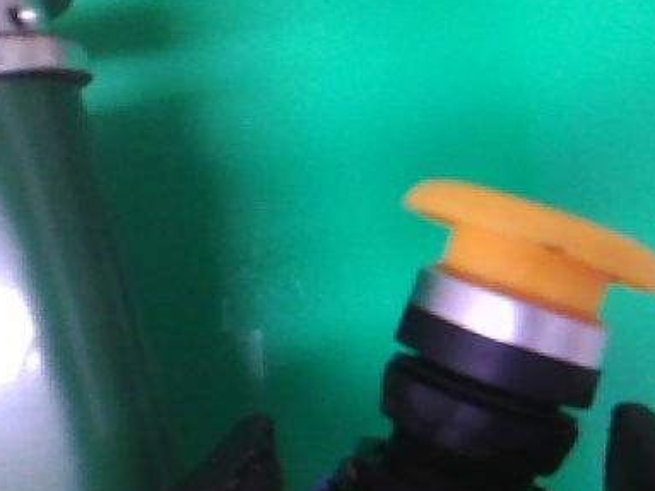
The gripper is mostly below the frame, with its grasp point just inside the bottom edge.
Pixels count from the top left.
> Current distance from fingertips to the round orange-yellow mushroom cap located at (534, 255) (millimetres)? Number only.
33
